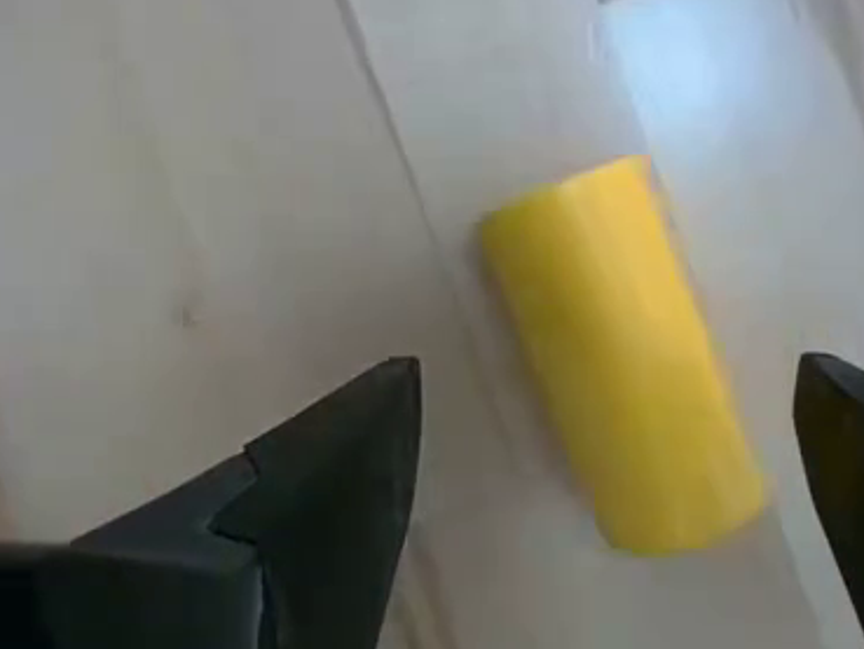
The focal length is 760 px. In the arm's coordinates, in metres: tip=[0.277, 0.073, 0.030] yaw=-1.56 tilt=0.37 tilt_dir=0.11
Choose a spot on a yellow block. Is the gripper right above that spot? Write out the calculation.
Yellow block: pixel (624, 357)
Spot straight below the gripper: (599, 380)
Offset right in the image: about 0.003 m
Offset up in the image: about 0.003 m
Image right, in the arm's axes = (cos(yaw), sin(yaw)) = (cos(-1.56), sin(-1.56)) = (0.011, -1.000)
Image up, in the arm's axes = (-sin(yaw), cos(yaw)) = (1.000, 0.011)
Move = offset right * image right + offset up * image up = 0.003 * (0.011, -1.000) + 0.003 * (1.000, 0.011) = (0.003, -0.003) m
Goal = tip + move = (0.277, 0.073) + (0.003, -0.003) = (0.280, 0.070) m
Distance to move = sqrt(0.003^2 + (-0.003)^2) = 0.004 m
Lined up (within 0.02 m)? 0.004 < 0.02, so yes
